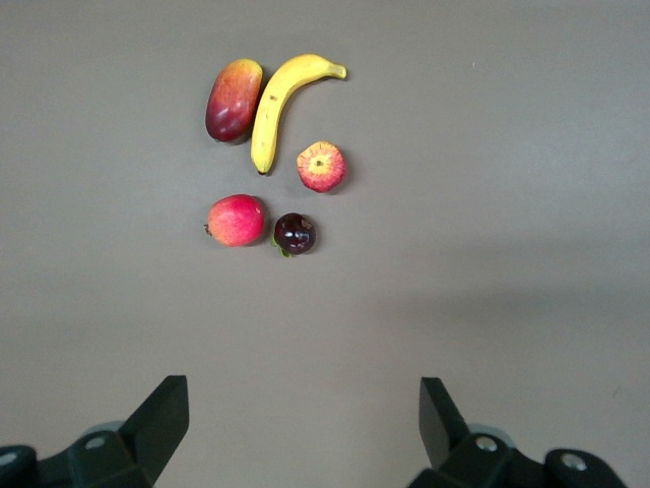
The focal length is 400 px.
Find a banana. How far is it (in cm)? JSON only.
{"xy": [276, 102], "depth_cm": 55.0}
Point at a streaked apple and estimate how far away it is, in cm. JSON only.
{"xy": [322, 168], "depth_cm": 53.0}
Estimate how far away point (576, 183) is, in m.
0.559
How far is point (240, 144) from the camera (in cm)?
59.8
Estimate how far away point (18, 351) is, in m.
0.664
